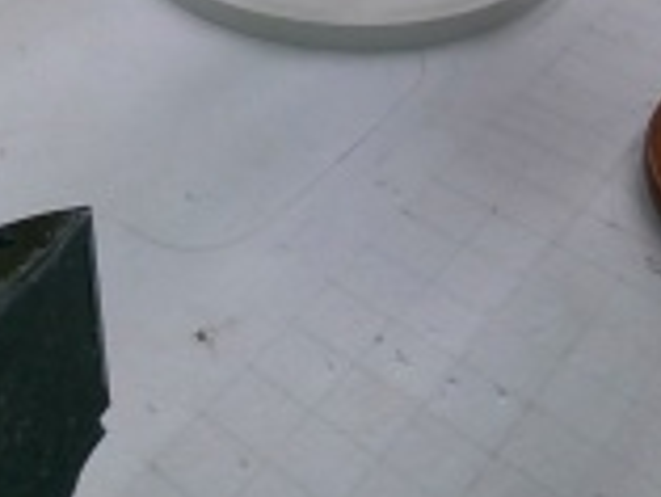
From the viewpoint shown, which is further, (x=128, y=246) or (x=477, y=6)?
(x=477, y=6)

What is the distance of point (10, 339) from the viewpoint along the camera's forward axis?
0.261 feet

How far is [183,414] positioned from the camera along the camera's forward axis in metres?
0.26

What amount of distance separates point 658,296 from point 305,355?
0.371 ft

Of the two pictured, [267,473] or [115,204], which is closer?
[267,473]

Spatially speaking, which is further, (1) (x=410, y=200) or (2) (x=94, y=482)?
(1) (x=410, y=200)

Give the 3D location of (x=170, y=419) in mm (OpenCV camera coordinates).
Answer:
(-44, 47, 255)

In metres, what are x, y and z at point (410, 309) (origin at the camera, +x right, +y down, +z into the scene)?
(0.025, 0.019, 0.281)

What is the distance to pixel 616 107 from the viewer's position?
1.136 feet

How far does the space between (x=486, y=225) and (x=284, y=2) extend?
13.3cm

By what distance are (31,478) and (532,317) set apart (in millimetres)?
214

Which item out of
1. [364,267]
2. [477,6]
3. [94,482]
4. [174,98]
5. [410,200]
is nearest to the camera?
[94,482]

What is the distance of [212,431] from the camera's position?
25.3 cm

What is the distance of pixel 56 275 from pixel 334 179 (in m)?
0.23

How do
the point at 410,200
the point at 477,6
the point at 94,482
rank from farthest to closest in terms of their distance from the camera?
the point at 477,6 > the point at 410,200 > the point at 94,482

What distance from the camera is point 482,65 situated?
36.2 centimetres

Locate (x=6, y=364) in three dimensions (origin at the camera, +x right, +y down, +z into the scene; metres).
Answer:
(-0.027, 0.010, 0.078)

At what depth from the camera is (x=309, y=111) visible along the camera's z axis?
1.120 feet

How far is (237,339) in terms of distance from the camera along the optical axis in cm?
27.3

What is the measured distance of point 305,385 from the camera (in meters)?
0.26

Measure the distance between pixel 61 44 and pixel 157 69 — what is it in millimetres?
44

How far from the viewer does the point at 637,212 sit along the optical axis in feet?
1.01

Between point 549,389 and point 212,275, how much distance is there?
4.26 inches
